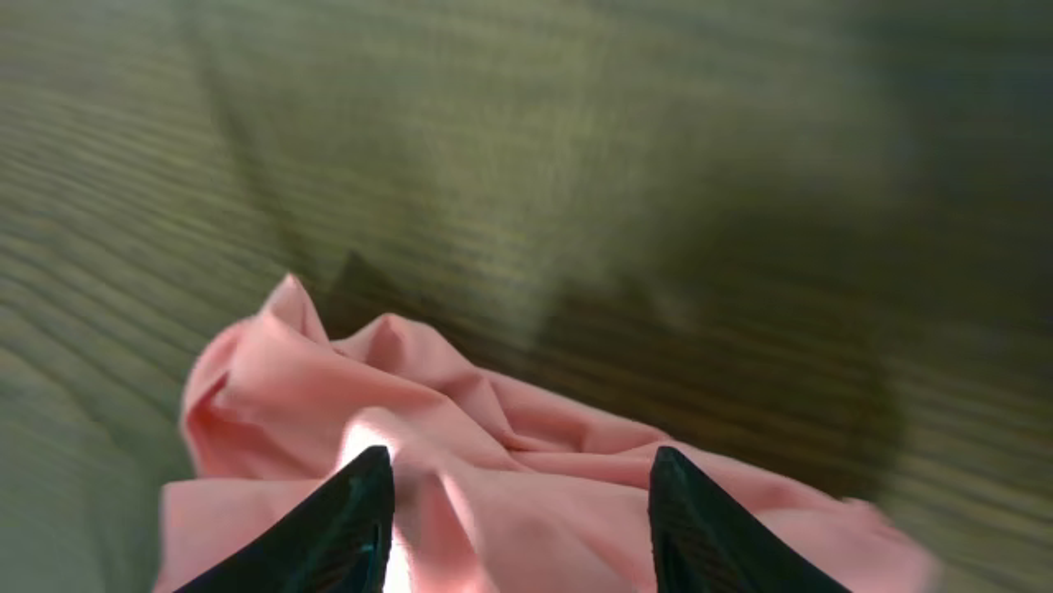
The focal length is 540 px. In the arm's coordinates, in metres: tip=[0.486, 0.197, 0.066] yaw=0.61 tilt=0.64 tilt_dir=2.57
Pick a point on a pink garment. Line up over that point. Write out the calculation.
Pink garment: at (520, 463)
Where the gripper would land: (585, 443)
Error right in the image ≈ -0.018 m
Error up in the image ≈ -0.005 m
Image right, in the arm's axes = (cos(yaw), sin(yaw)) = (cos(0.61), sin(0.61)) = (0.820, 0.573)
Image up, in the arm's axes = (-sin(yaw), cos(yaw)) = (-0.573, 0.820)
Move = error right × image right + error up × image up = -0.018 × (0.820, 0.573) + (-0.005) × (-0.573, 0.820) = (-0.012, -0.014) m
Target = tip + move = (0.486, 0.197) + (-0.012, -0.014) = (0.474, 0.183) m
Distance to move = √((-0.012)² + (-0.014)²) = 0.018 m
Lined up to begin with (within 0.02 m)? 0.018 < 0.02, so yes
